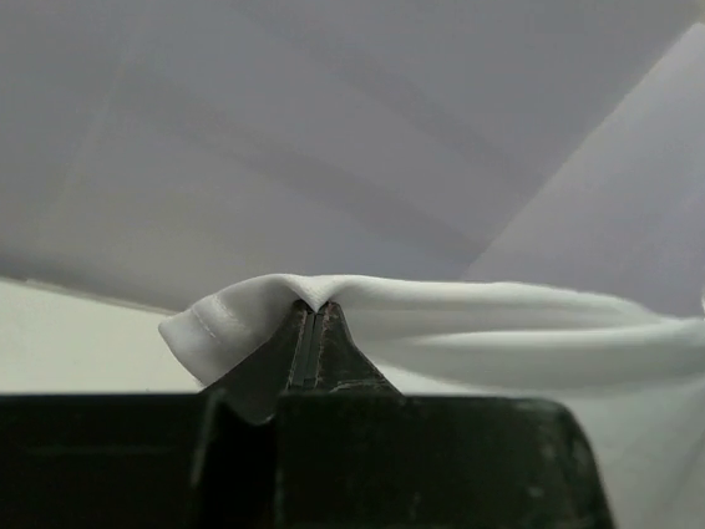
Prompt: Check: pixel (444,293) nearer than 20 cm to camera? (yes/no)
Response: Yes

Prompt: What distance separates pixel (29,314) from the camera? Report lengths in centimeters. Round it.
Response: 69 cm

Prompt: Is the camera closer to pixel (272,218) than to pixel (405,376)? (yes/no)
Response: No

